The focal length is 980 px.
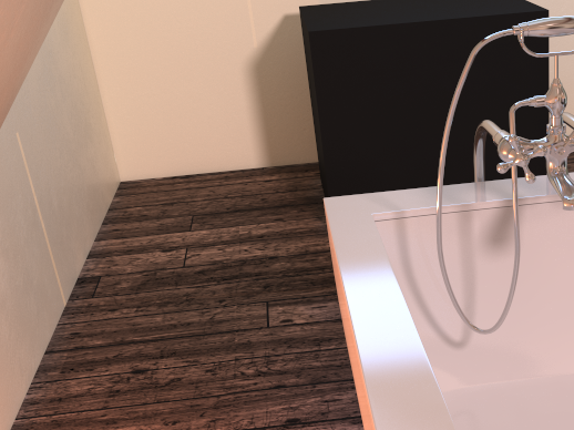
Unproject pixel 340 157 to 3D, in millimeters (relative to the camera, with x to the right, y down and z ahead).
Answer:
(205, -214, 3763)

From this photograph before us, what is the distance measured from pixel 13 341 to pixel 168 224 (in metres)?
1.45

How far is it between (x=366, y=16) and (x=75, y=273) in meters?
1.46

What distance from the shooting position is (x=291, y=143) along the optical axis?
4.89 m

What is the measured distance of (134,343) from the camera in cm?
309

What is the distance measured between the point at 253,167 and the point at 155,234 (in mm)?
962

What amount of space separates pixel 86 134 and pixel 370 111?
1305mm

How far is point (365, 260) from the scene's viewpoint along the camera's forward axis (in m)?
1.70

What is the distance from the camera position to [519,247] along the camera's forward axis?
5.76ft

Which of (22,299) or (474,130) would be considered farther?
(474,130)

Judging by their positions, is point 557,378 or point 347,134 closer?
point 557,378

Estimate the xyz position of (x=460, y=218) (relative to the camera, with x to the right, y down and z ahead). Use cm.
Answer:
(34, 1, 194)

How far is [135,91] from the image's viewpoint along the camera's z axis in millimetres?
4787

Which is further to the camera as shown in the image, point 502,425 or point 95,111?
point 95,111

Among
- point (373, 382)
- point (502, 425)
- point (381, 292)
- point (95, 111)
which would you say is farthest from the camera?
point (95, 111)

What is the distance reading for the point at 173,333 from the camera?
3.13 meters

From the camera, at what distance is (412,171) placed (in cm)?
379

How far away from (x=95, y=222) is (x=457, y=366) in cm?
251

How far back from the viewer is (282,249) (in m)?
3.76

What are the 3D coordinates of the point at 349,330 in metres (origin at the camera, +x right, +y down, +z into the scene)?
(0.10, 0.19, 1.57)

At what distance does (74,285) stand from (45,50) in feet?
2.91

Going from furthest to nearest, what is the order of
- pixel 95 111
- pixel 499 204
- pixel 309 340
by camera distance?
pixel 95 111, pixel 309 340, pixel 499 204

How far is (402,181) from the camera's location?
3804mm
